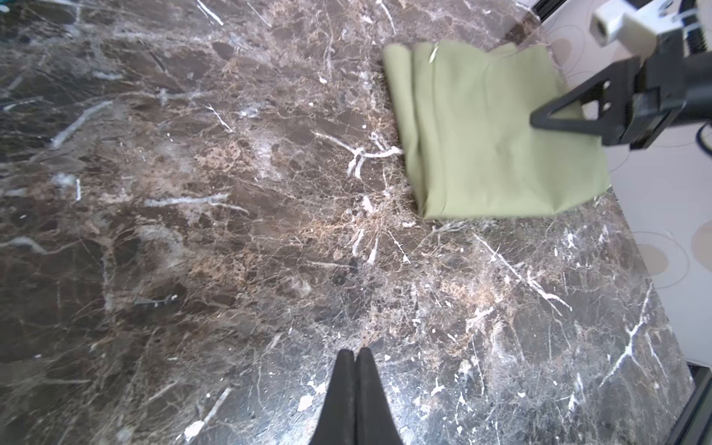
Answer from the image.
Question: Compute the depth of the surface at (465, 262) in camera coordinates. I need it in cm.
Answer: 25.8 cm.

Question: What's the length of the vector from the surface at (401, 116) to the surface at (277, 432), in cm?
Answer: 26.7 cm.

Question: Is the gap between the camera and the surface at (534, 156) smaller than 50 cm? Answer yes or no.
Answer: Yes.

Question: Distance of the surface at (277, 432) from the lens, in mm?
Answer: 156 mm.

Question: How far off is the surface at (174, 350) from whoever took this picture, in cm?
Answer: 14.6 cm.

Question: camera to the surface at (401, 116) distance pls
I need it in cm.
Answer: 25.9 cm.

